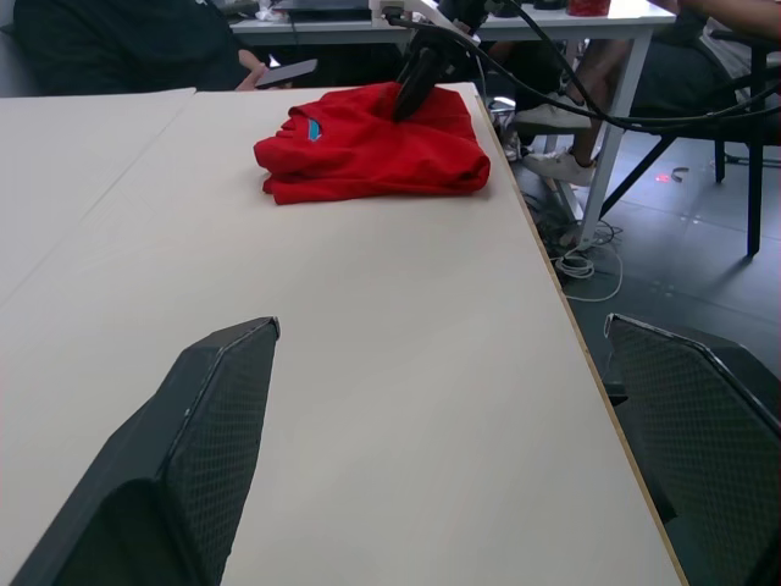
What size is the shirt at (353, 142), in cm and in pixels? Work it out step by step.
True size ≈ 21.2 cm
Opposite edges: (254, 147), (475, 136)
Size in the image = √((475 − 254)² + (147 − 136)²) = 221 px
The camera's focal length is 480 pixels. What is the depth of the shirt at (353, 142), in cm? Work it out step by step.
Distance from the camera = focal length × true size ÷ size in the image = 480 × 21.2 ÷ 221 = 46.0 cm
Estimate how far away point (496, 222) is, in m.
0.389
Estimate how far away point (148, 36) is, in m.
0.854
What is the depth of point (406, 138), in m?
0.459
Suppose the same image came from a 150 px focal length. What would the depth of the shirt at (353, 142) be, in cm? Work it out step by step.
Distance from the camera = focal length × true size ÷ size in the image = 150 × 21.2 ÷ 221 = 14.4 cm
